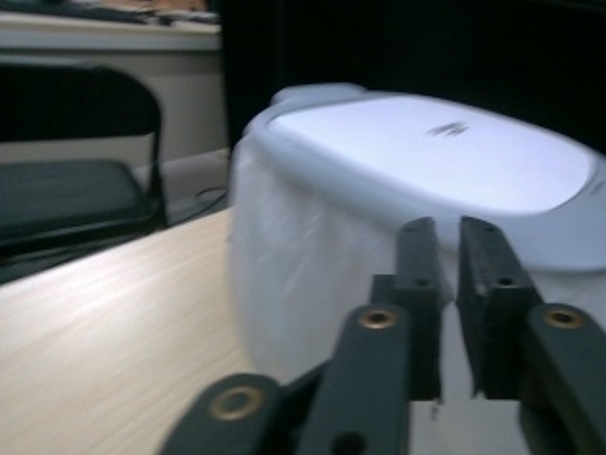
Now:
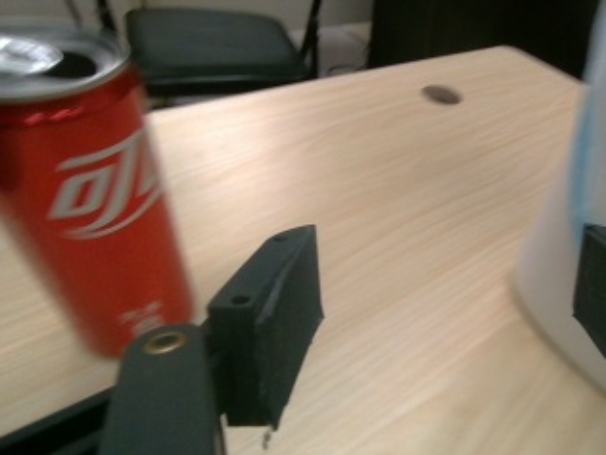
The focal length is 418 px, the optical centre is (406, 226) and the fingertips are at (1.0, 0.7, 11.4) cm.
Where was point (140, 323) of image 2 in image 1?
out of view
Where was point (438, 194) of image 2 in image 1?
[237, 336]
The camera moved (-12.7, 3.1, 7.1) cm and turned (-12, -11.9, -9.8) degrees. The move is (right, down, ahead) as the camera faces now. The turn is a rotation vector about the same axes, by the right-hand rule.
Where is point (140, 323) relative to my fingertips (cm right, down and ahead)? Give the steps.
Match in image 1: out of view, so can't triangulate
Depth ≈ 19.9 cm
Right of the camera = (x - centre x) · depth / focal length = (140 - 406) · 19.9 / 418 = -12.7 cm
Down from the camera = (y - centre y) · depth / focal length = (323 - 226) · 19.9 / 418 = 4.6 cm
Offset = (right, down, depth) - fingertips = (-12.7, 4.6, 19.9) - (1.0, 0.7, 11.4) = (-13.7, 3.9, 8.5) cm
Between the fingers? no
